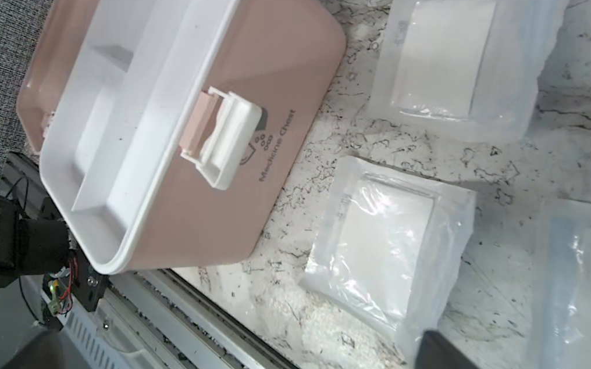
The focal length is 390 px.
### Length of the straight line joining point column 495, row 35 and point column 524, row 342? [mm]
It's about 164mm.

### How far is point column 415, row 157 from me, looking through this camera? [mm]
279mm from the camera.

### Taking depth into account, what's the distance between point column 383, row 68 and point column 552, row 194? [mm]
The distance is about 125mm.

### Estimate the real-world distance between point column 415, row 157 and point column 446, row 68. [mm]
They're about 58mm apart.

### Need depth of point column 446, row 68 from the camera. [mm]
I'd estimate 268mm.

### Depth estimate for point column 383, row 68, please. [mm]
Its depth is about 293mm.

